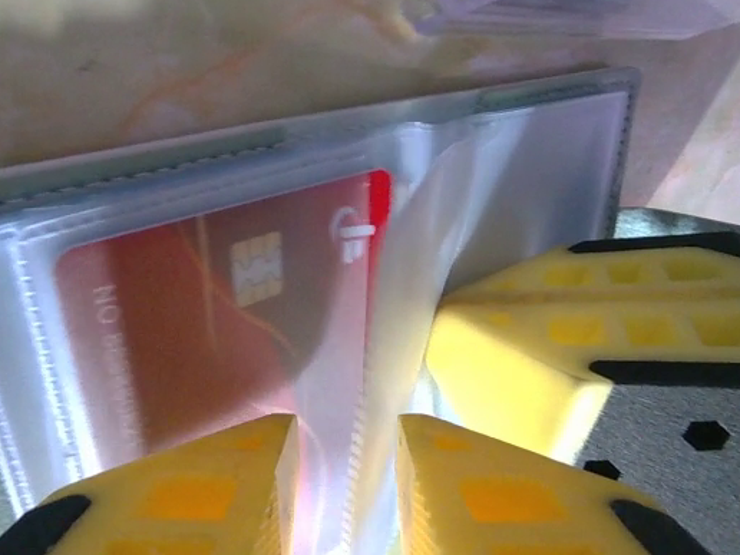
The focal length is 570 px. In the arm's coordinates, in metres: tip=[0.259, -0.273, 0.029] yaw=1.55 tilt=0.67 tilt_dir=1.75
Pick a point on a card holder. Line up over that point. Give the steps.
Card holder: pixel (329, 227)
Where the gripper would land: (317, 380)
Gap right in the image ≈ 0.002 m
Gap up in the image ≈ 0.030 m
Image right, in the arm's axes = (cos(yaw), sin(yaw)) = (cos(1.55), sin(1.55)) = (0.021, 1.000)
Image up, in the arm's axes = (-sin(yaw), cos(yaw)) = (-1.000, 0.021)
Move = gap right × image right + gap up × image up = 0.002 × (0.021, 1.000) + 0.030 × (-1.000, 0.021) = (-0.030, 0.003) m
New position = tip + move = (0.259, -0.273) + (-0.030, 0.003) = (0.229, -0.270) m
Length of the move = √((-0.030)² + 0.003²) = 0.030 m
Already lined up (within 0.02 m)? 0.030 ≥ 0.02, so no
